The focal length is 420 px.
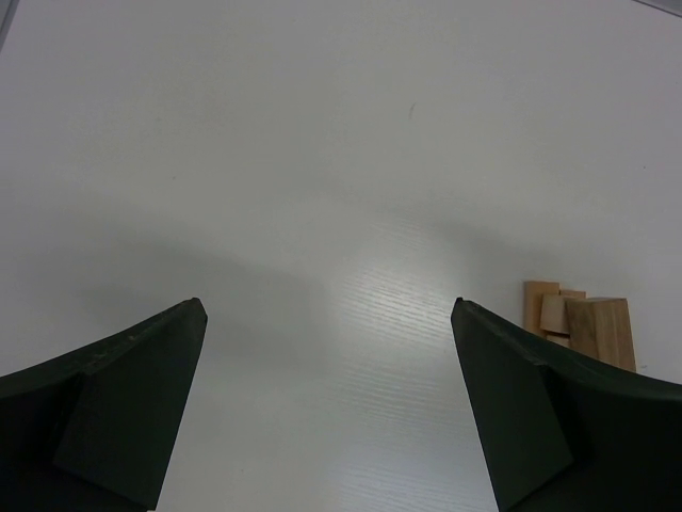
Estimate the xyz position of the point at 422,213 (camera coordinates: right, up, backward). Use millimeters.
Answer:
(68, 37, -365)

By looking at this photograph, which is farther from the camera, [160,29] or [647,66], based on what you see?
[647,66]

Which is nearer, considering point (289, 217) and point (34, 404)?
point (34, 404)

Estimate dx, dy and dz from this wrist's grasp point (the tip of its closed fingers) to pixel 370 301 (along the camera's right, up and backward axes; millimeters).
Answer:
(28, -19, -205)

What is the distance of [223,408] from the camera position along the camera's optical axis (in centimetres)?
33.4

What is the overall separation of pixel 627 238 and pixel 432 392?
0.233 m

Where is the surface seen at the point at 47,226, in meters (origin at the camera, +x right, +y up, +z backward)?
(-0.237, 0.024, -0.329)

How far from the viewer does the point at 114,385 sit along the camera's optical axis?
9.1 centimetres

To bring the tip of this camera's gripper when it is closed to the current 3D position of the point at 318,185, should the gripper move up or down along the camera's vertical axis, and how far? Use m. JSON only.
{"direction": "up", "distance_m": 0.079}

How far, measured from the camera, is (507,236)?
373 millimetres

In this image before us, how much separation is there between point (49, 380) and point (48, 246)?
12.20 inches

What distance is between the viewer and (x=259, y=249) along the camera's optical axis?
1.138 ft

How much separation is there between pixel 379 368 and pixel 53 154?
0.319 m

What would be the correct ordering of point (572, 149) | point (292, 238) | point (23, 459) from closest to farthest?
point (23, 459), point (292, 238), point (572, 149)

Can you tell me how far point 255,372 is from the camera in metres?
0.339

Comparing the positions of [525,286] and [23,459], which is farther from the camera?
[525,286]

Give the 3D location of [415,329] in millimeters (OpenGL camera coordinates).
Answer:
(60, -62, -357)

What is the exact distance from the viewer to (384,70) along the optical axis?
0.371 metres

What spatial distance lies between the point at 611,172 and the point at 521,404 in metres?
0.383

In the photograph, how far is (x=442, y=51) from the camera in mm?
379

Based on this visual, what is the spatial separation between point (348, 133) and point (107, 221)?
0.212m

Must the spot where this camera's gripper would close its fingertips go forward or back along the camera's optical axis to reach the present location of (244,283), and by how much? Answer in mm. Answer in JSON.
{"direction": "forward", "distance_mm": 194}

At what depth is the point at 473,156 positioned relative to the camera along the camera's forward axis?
1.229 ft

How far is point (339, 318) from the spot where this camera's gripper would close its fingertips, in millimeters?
204

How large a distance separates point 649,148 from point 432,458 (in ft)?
1.155

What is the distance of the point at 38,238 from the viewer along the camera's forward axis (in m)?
0.328

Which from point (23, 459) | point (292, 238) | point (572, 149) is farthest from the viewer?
point (572, 149)
